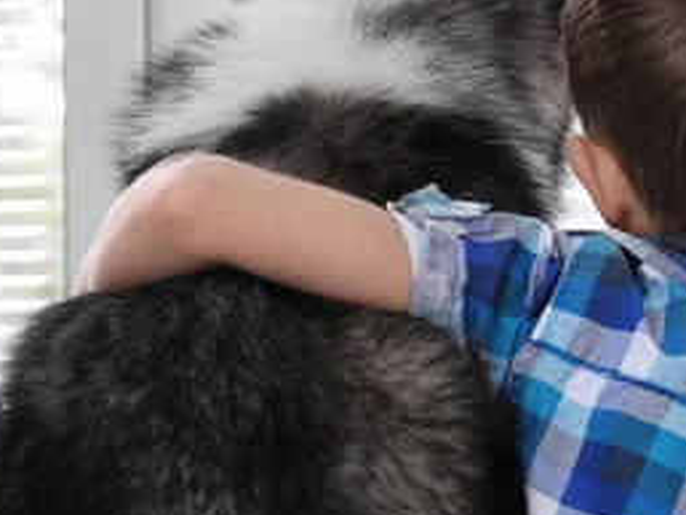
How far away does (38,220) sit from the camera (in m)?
1.93

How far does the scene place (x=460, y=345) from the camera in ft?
3.42

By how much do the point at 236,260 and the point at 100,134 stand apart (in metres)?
0.88

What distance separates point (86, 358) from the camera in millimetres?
1025

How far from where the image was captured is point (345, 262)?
40.1 inches

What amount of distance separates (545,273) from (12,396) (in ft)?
1.22

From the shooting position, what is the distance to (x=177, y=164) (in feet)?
3.40

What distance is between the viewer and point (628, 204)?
1147 millimetres

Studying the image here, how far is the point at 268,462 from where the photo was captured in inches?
37.1

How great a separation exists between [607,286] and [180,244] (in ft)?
0.92

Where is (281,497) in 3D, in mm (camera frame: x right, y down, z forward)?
(-37, 142, 937)

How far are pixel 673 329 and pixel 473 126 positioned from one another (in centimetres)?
24

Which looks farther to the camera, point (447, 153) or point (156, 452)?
point (447, 153)

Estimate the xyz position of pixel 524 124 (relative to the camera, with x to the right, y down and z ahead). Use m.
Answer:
(0.14, -0.10, 1.24)

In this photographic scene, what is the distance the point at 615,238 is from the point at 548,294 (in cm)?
6

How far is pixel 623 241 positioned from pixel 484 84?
0.60 ft

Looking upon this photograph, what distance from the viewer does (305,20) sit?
1.21 m

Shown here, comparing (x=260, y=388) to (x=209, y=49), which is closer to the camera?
(x=260, y=388)

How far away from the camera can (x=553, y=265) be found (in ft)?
3.51

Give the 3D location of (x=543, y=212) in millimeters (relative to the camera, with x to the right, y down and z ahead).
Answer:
(154, -35, 1227)
